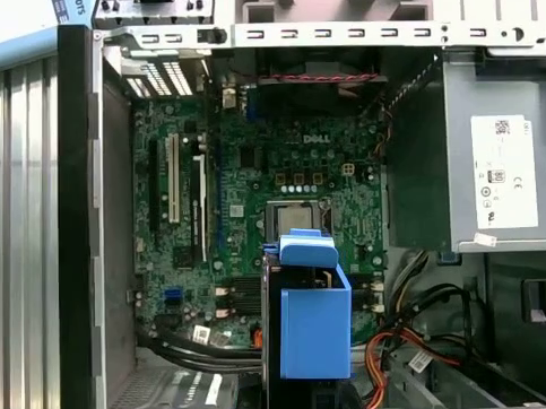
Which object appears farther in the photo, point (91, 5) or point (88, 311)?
point (91, 5)

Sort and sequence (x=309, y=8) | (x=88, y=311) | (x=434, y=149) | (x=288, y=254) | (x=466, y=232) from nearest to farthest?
(x=288, y=254)
(x=88, y=311)
(x=466, y=232)
(x=434, y=149)
(x=309, y=8)

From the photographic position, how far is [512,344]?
0.398m

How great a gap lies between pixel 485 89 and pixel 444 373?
25.3 centimetres

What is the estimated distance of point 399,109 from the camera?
0.410 m

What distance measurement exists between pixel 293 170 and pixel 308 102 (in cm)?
10.1

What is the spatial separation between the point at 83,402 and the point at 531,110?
13.97 inches

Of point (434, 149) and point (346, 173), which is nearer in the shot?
point (434, 149)

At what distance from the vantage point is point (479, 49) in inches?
11.90

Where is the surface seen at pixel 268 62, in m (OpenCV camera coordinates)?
(-0.003, -0.097, 0.308)

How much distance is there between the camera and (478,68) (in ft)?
1.007

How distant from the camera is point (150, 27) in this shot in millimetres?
290

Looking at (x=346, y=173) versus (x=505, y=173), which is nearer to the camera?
(x=505, y=173)

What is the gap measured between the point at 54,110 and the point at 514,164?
0.423 m

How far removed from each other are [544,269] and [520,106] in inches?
5.33

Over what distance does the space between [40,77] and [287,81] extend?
29.5 cm

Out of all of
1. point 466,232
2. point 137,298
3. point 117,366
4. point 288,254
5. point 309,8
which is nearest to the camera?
point 288,254

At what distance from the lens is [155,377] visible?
39.8cm

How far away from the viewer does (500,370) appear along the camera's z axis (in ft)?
1.350

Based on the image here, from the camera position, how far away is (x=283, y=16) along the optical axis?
0.462 m

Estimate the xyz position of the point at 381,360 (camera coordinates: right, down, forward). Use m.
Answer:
(0.102, 0.147, 0.415)

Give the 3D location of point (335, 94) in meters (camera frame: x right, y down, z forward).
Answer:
(0.046, -0.082, 0.334)

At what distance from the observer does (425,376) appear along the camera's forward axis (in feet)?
1.433
